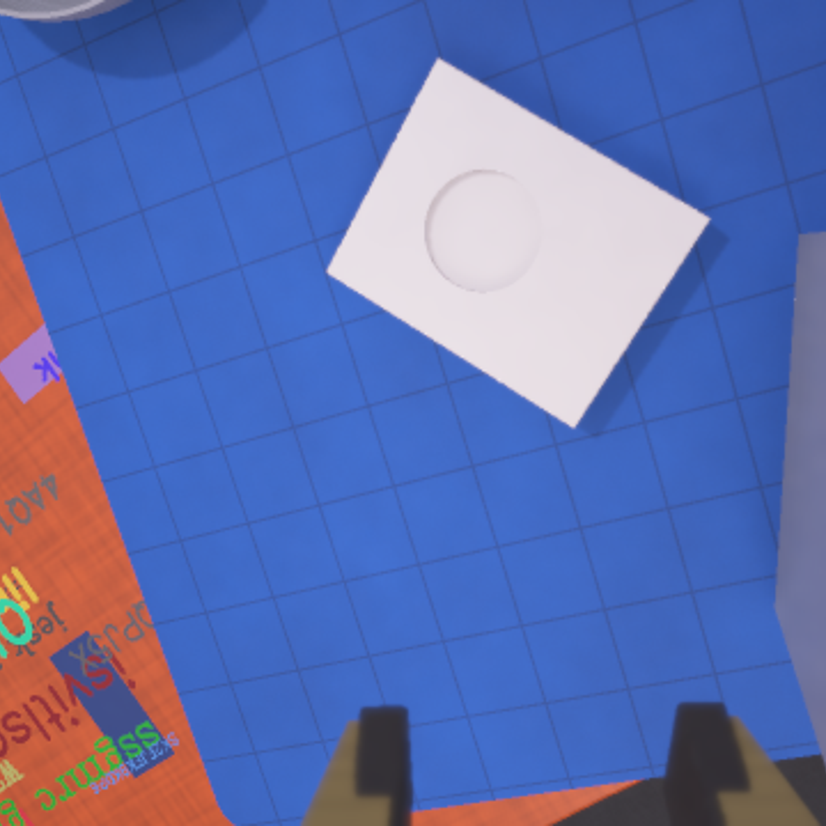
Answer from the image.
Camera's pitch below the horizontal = 71°
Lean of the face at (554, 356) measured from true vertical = 90°
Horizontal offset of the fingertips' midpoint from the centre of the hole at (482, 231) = 8 cm
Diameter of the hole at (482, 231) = 4 cm
